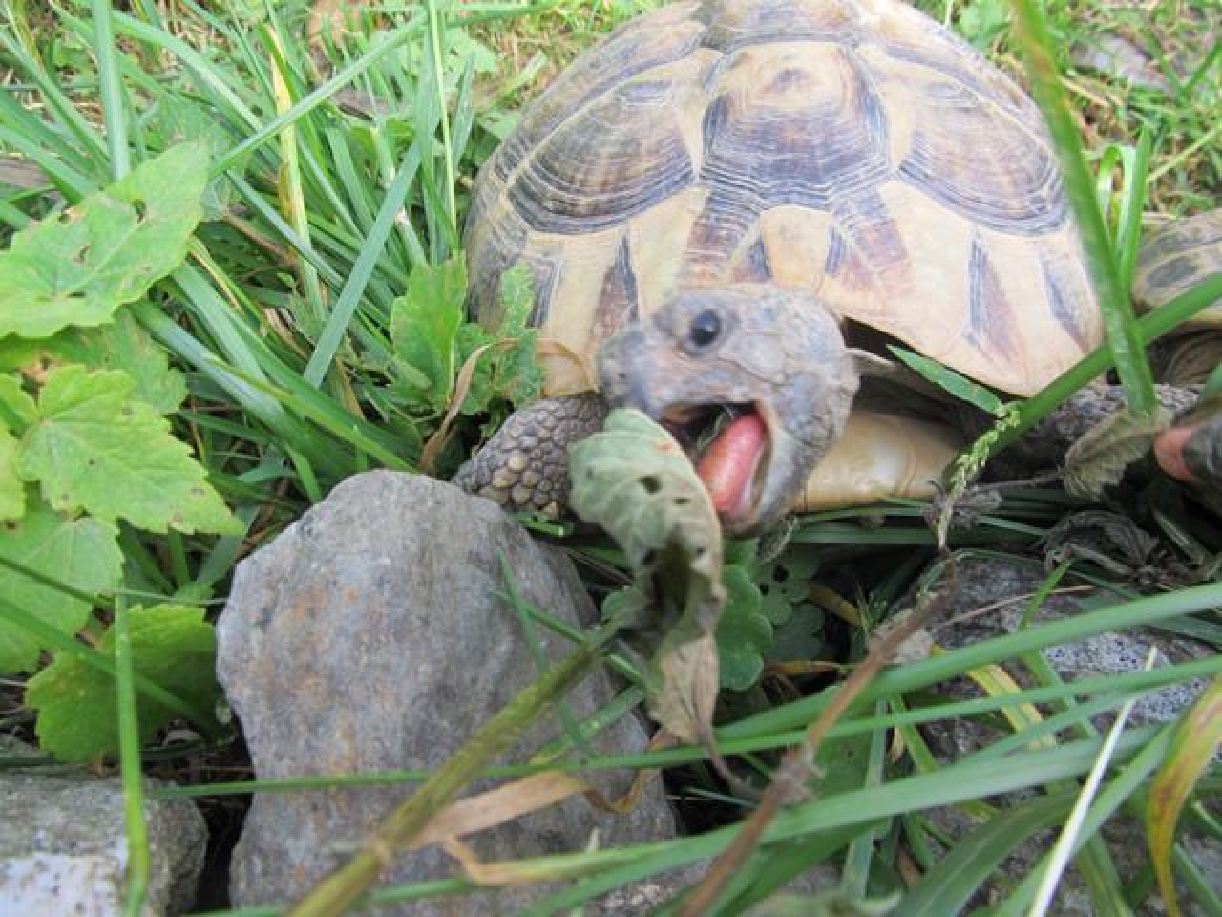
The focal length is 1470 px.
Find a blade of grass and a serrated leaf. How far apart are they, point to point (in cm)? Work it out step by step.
Blade of grass: at (361, 270), depth: about 34.3 cm
Serrated leaf: at (661, 558), depth: about 20.7 cm
Difference in the image plane: about 8.7 cm
Depth difference = 34.3 - 20.7 = 13.6 cm
Total distance = sqrt(difference in the image plane^2 + depth difference^2) = sqrt(8.7^2 + 13.6^2) = 16.1 cm
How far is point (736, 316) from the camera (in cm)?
27.7
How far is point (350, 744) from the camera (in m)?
0.248
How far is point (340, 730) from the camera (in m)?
0.249
